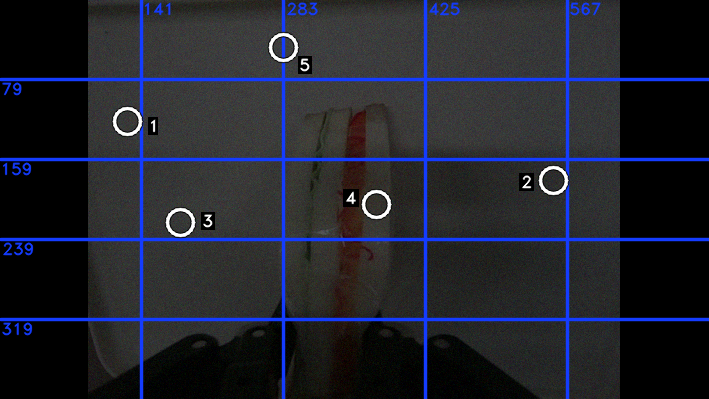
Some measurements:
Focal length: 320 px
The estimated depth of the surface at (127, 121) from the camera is 200 mm.
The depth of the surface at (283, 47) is 179 mm.
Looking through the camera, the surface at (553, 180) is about 185 mm away.
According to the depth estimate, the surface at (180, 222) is 217 mm from the camera.
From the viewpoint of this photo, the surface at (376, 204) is 137 mm away.
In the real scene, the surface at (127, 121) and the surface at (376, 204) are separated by 173 mm, point to point.
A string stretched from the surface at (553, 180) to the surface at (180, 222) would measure 237 mm.
